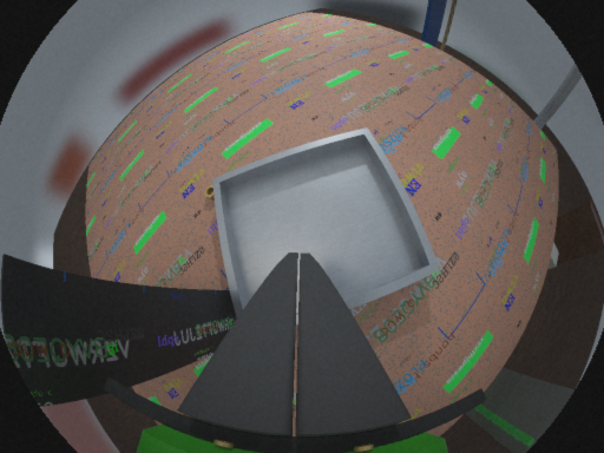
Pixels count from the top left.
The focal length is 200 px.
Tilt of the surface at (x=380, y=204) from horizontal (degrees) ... 0°
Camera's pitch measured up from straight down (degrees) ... 19°
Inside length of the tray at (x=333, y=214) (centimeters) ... 16.8 cm
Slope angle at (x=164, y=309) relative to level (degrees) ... 90°
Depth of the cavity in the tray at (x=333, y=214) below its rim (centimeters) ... 1.8 cm
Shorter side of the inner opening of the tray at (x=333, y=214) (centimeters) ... 15.0 cm
